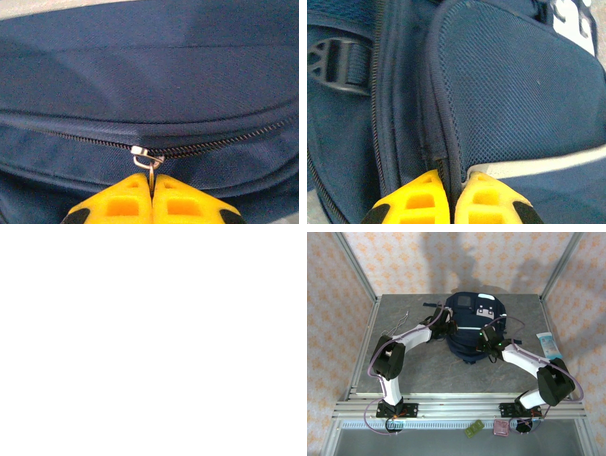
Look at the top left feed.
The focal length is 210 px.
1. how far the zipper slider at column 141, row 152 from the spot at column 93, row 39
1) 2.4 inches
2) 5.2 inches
1
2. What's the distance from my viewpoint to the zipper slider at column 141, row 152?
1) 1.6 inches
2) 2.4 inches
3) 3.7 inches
3
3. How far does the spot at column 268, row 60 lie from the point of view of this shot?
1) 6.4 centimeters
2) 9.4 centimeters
2
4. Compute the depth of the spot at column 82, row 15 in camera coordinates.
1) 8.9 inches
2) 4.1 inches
2
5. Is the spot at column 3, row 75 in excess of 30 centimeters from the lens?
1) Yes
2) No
2
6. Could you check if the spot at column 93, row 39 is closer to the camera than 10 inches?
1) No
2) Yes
2
